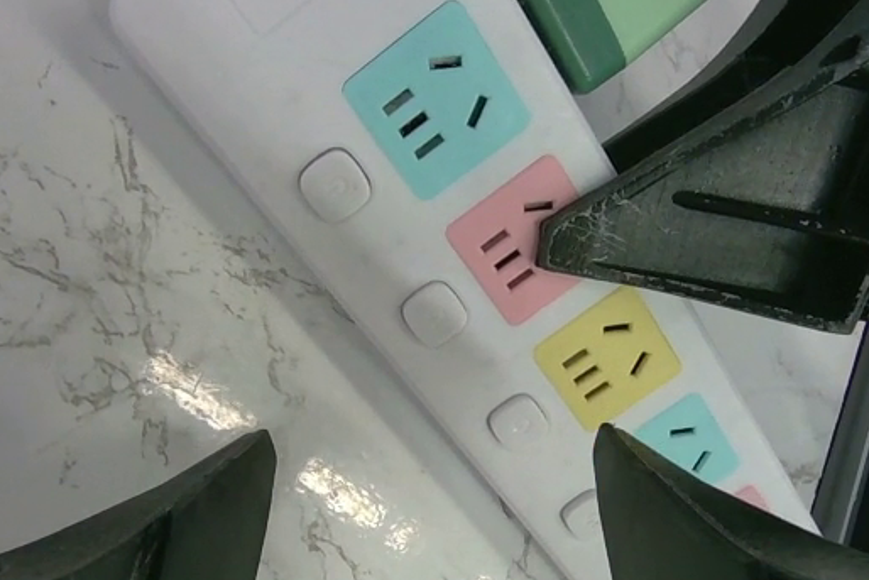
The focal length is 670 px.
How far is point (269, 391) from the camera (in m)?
0.184
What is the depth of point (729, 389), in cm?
19.9
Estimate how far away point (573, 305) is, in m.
0.181
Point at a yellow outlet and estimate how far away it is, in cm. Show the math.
Pixel: (611, 357)
Edges: (557, 393), (657, 325)
Size in the image = √((657 − 557)² + (393 − 325)²) = 121 px
True size ≈ 3.4 cm
Depth = focal length × true size ÷ size in the image = 670 × 3.4 ÷ 121 = 18.8 cm
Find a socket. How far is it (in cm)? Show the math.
Pixel: (435, 98)
Edges: (395, 41), (483, 161)
Size in the image = √((483 − 395)² + (161 − 41)²) = 149 px
True size ≈ 3.4 cm
Depth = focal length × true size ÷ size in the image = 670 × 3.4 ÷ 149 = 15.3 cm
